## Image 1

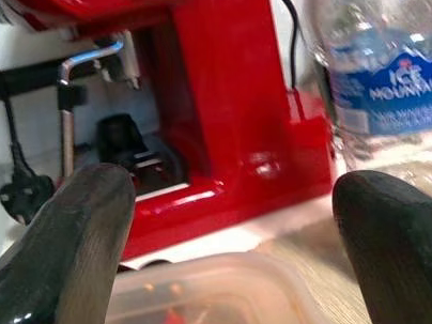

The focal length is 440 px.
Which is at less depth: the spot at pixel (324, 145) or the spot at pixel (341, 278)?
the spot at pixel (341, 278)
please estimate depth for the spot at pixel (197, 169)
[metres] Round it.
0.39m
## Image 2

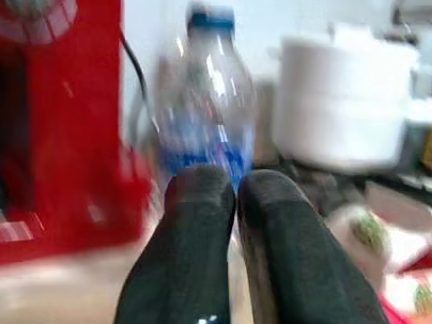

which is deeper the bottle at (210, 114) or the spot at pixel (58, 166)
the spot at pixel (58, 166)
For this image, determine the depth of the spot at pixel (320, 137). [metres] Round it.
0.57m
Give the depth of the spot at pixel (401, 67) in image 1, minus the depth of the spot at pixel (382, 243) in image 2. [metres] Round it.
-0.06m
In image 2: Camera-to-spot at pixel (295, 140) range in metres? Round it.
0.59m
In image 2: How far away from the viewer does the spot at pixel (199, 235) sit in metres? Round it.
0.07m
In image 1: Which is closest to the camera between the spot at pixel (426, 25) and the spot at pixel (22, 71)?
the spot at pixel (426, 25)
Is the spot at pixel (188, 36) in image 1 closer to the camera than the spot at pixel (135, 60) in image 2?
yes
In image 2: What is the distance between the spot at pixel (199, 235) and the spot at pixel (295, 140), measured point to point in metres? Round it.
0.53m
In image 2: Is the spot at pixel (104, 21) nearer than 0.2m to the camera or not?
no
